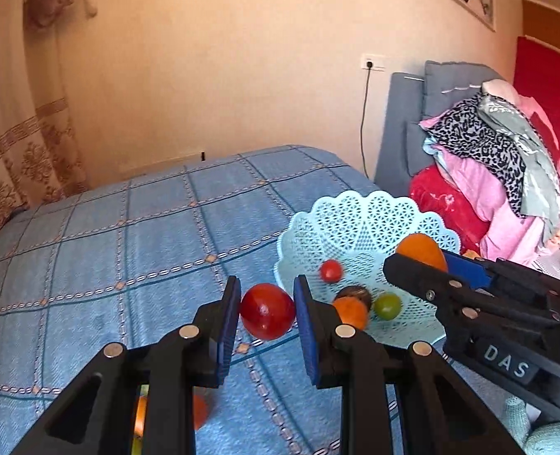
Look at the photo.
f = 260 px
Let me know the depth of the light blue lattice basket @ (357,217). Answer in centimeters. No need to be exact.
33 centimeters from the camera.
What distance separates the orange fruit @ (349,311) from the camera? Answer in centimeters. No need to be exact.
Roughly 21 centimeters from the viewpoint.
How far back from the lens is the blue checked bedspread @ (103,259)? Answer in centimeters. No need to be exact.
Estimated at 30 centimeters.
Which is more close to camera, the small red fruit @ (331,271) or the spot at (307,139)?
Going with the small red fruit @ (331,271).
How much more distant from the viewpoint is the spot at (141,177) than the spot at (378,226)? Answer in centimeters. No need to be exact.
15 centimeters more distance.
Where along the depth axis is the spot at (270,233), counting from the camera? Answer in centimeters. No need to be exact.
That's 35 centimeters.
